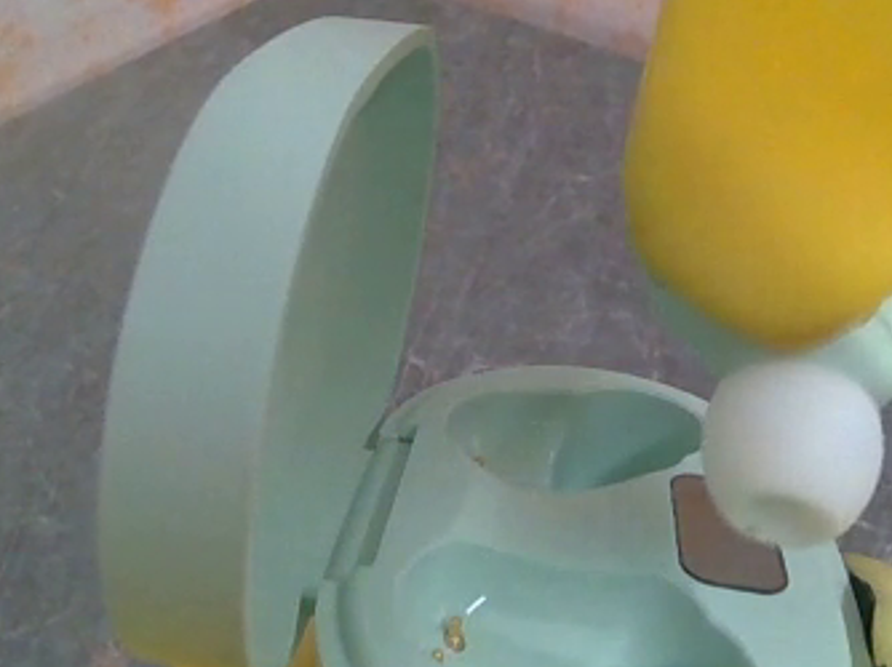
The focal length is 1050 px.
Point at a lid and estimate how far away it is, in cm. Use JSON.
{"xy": [257, 353], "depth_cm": 5.0}
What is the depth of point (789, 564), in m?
0.079
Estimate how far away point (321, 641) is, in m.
0.067
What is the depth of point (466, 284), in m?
0.575
